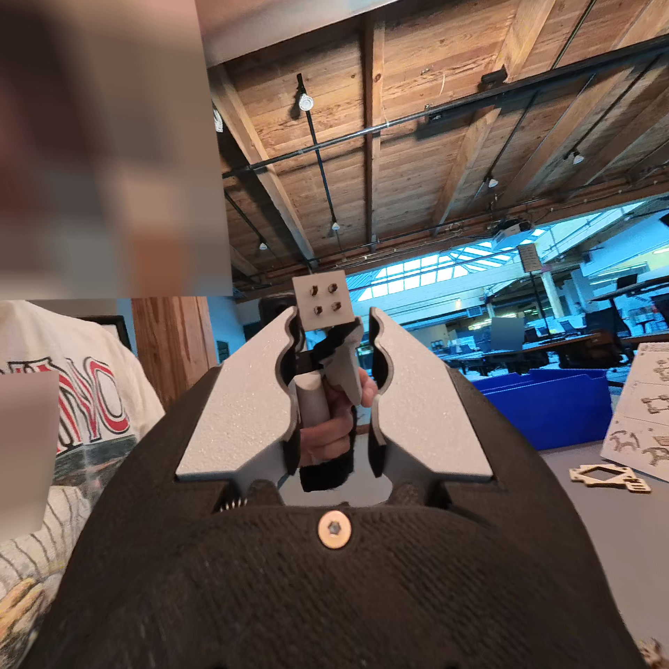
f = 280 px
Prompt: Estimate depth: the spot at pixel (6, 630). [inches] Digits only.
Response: 6.9

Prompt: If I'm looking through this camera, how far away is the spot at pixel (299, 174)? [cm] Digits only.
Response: 354.4

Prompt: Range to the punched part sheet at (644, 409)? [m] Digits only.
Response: 0.343

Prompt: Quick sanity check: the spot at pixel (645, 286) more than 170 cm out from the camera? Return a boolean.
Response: True

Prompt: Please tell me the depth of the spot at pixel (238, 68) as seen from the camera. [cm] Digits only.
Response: 230.2

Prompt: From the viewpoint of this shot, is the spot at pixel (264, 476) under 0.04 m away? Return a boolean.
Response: False

